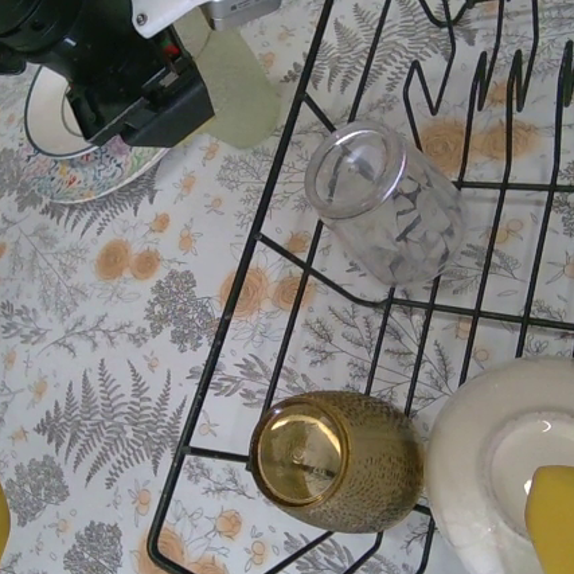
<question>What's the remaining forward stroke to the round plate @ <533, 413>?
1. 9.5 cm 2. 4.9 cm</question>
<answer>1</answer>
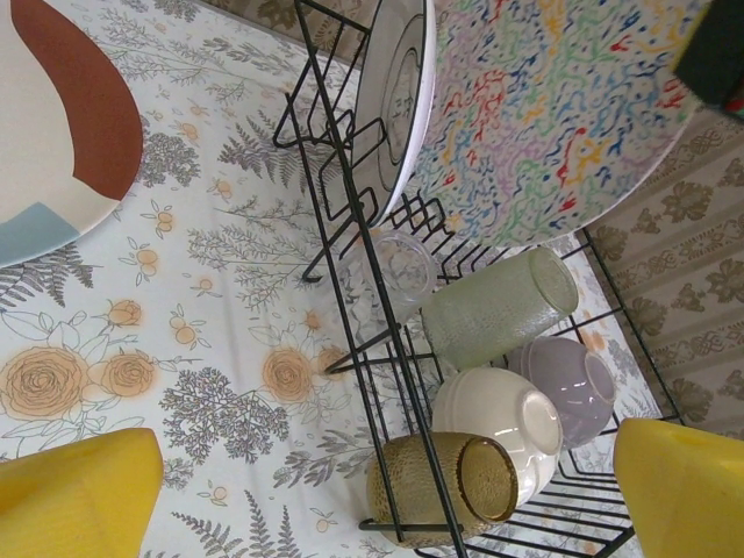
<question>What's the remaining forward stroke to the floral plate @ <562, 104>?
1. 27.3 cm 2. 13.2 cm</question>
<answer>1</answer>
